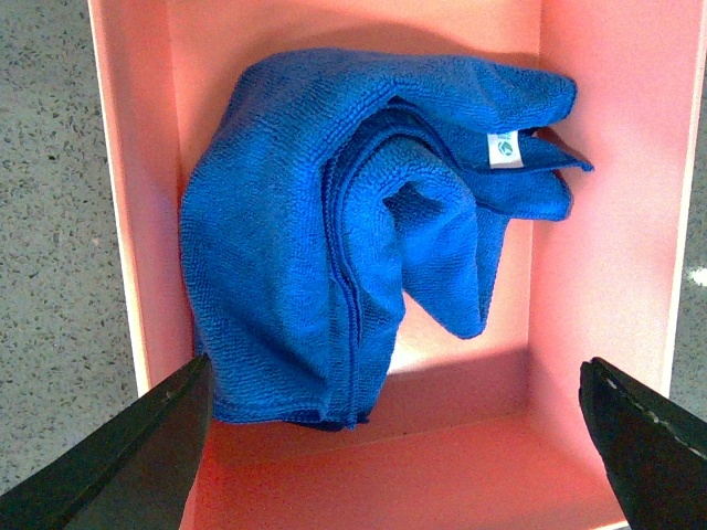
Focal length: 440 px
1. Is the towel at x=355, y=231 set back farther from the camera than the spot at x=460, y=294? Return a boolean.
False
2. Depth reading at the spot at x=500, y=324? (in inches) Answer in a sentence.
Seen from the camera, the spot at x=500, y=324 lies at a depth of 11.9 in.
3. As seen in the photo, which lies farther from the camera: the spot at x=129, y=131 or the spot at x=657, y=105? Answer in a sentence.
Of the two, the spot at x=129, y=131 and the spot at x=657, y=105, the farther is the spot at x=657, y=105.
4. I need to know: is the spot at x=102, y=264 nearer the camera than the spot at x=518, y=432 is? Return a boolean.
True
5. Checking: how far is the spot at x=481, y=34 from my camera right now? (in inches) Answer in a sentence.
From the lens, the spot at x=481, y=34 is about 10.5 in away.
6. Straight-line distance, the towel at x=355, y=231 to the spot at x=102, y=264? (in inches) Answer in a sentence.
A straight line from the towel at x=355, y=231 to the spot at x=102, y=264 would be 5.7 in long.
